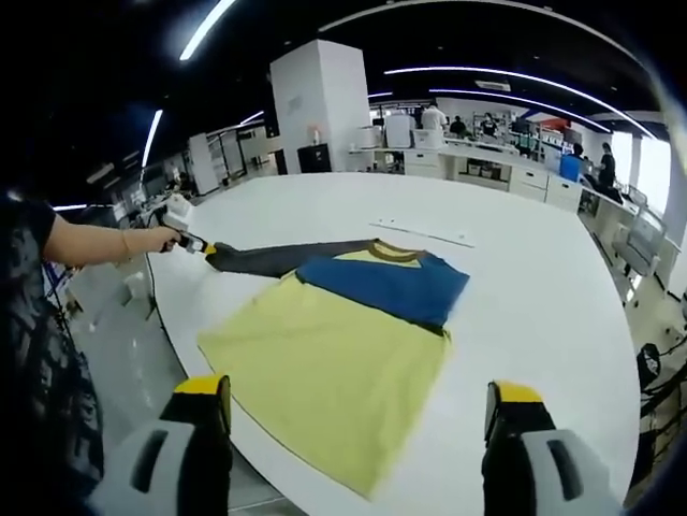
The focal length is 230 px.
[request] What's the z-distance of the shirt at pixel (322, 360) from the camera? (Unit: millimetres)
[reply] 293 millimetres
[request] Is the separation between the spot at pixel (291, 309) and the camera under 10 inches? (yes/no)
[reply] no
